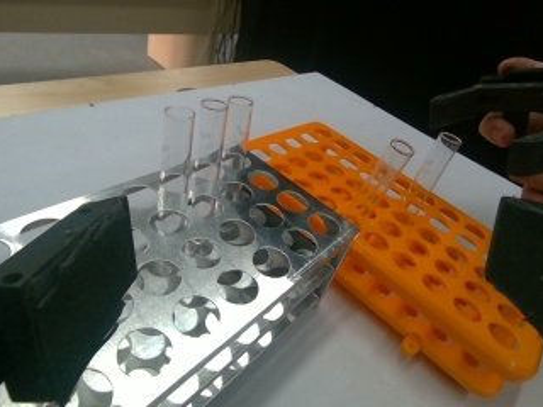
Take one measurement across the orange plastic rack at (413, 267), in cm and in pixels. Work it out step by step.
Actual span ≈ 24.6 cm
Edge pixels: (288, 129), (530, 377)
Span in the image = √((530 - 288)² + (377 - 129)²) = 347 px
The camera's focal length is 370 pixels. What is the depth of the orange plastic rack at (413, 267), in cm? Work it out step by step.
Depth = focal length × actual span / span in the image = 370 × 24.6 / 347 = 26.2 cm
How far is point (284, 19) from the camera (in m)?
1.387
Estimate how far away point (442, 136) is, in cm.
24.2
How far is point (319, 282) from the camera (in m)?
0.218
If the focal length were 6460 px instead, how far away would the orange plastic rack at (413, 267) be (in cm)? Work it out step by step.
Depth = focal length × actual span / span in the image = 6460 × 24.6 / 347 = 458.0 cm
